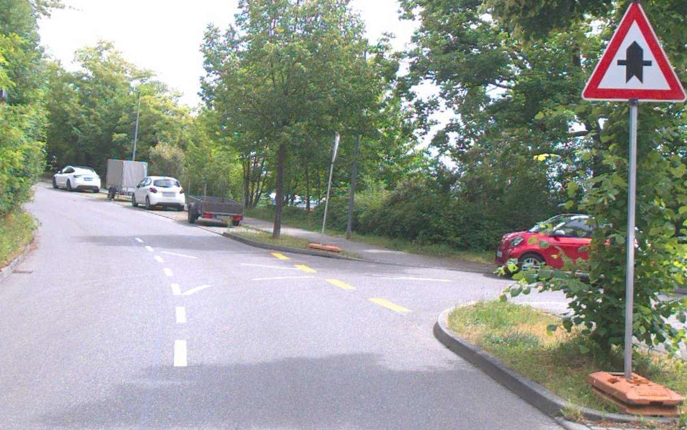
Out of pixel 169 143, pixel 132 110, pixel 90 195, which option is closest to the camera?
pixel 90 195

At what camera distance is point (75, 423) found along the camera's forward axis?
20.6ft

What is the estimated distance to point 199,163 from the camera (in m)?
55.7

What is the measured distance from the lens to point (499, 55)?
2473 cm

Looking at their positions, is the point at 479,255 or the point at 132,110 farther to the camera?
the point at 132,110

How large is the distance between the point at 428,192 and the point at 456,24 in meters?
5.22

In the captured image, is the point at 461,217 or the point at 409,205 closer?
the point at 461,217

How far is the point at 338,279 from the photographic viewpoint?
17333 millimetres

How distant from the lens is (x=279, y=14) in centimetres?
2578

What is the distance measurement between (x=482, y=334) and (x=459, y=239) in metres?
16.0

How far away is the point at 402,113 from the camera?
3439 centimetres

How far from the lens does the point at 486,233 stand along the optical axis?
25.7 m

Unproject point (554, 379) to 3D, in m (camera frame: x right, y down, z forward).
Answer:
(1.75, 1.30, 7.67)

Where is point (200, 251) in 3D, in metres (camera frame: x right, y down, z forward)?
(-3.54, 0.86, 22.85)

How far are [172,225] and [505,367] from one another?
26.2 m

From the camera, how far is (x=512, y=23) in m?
8.54

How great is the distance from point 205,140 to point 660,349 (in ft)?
143

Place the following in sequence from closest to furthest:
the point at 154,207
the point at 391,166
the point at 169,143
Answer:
the point at 391,166, the point at 154,207, the point at 169,143

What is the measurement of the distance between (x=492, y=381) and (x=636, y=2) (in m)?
3.66

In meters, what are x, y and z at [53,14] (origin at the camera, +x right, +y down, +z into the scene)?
(-11.93, -7.87, 37.76)

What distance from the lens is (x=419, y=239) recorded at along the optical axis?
26.5 m

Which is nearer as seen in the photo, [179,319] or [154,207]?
[179,319]

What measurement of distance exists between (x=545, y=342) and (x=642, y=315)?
6.92 feet
